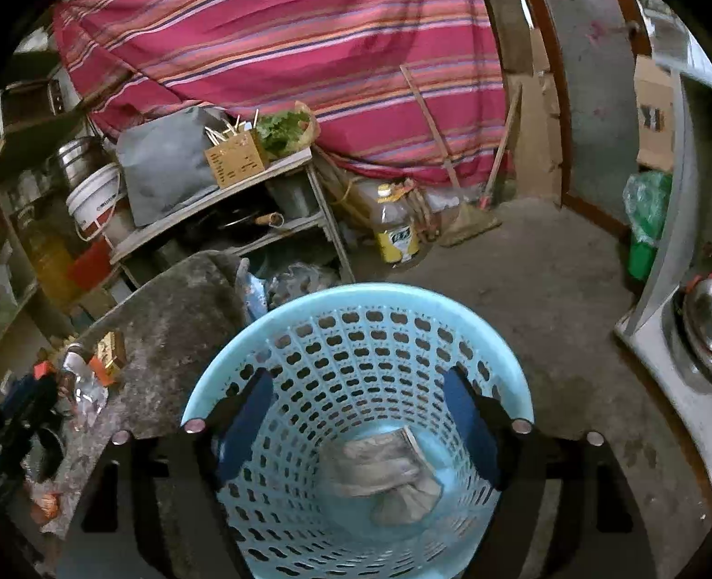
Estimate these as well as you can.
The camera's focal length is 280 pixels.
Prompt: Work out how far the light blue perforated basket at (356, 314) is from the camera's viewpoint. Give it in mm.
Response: 262

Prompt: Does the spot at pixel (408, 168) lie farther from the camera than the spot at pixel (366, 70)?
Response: Yes.

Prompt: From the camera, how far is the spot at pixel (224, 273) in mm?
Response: 467

